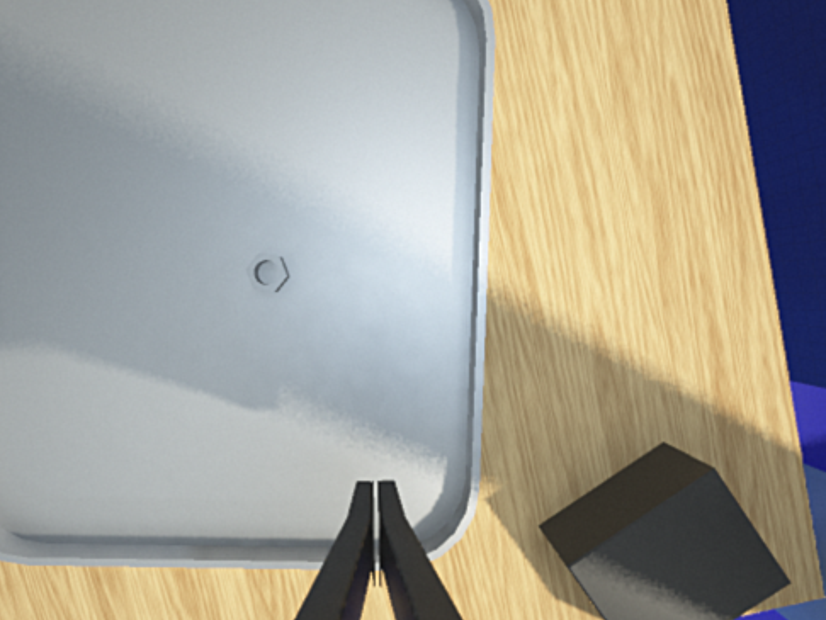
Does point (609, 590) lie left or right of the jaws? Right.
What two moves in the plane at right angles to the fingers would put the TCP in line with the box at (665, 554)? 11.8 cm right, 3.7 cm down.
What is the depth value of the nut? 21.7 cm.
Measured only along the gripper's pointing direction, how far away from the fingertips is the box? 3.1 cm.
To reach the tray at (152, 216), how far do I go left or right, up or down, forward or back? 10.1 cm left, 10.2 cm up, 7.0 cm forward.
